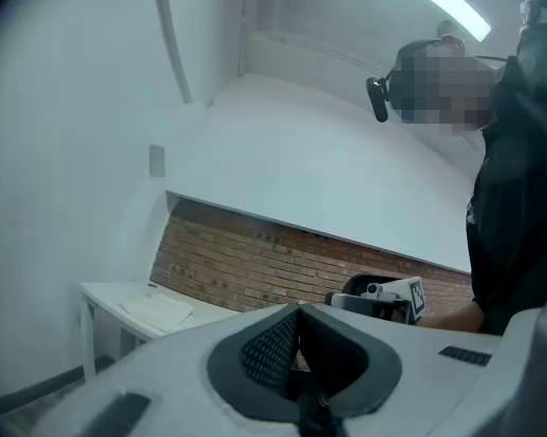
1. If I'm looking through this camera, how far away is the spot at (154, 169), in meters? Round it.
1.06 m
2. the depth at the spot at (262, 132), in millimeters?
1405 mm
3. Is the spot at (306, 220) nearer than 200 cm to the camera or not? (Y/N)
Y
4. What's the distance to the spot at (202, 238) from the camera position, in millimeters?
1160 mm
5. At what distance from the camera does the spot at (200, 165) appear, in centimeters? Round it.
122 cm
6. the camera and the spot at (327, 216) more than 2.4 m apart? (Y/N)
N
